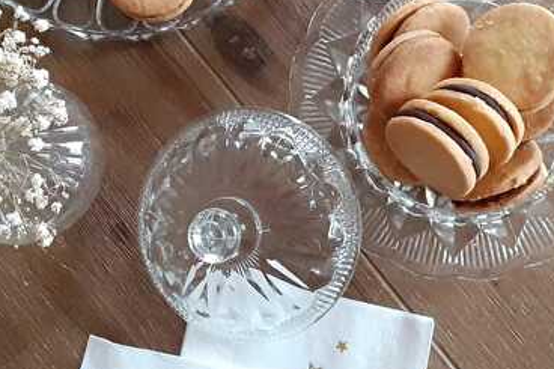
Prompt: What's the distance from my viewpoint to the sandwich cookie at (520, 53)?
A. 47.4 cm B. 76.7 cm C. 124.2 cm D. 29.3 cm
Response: B. 76.7 cm

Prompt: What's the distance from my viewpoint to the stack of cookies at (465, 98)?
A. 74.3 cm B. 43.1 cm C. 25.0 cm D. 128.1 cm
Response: A. 74.3 cm

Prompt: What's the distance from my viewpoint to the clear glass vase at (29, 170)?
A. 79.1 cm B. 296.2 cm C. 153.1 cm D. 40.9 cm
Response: A. 79.1 cm

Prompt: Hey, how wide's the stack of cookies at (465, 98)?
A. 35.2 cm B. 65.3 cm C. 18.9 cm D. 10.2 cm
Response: D. 10.2 cm

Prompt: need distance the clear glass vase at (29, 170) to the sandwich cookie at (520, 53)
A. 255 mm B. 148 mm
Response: A. 255 mm

